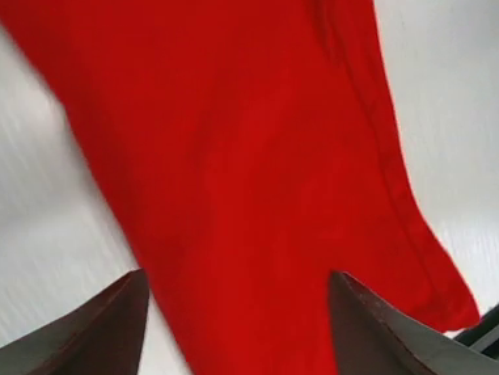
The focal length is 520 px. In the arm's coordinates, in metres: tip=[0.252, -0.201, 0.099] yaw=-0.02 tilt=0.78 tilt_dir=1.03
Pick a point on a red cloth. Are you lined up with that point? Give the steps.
Red cloth: at (199, 32)
Going straight down, the gripper lands at: (155, 224)
Gap right in the image: about 0.020 m
Gap up in the image: about 0.078 m
Image right, in the arm's axes = (cos(yaw), sin(yaw)) = (cos(-0.02), sin(-0.02)) = (1.000, -0.020)
Image up, in the arm's axes = (-sin(yaw), cos(yaw)) = (0.020, 1.000)
Move = gap right * image right + gap up * image up = 0.020 * (1.000, -0.020) + 0.078 * (0.020, 1.000) = (0.022, 0.078) m
Target = tip + move = (0.252, -0.201) + (0.022, 0.078) = (0.274, -0.123) m
Distance to move = sqrt(0.022^2 + 0.078^2) = 0.081 m
Lined up (within 0.02 m)? 0.081 >= 0.02, so no
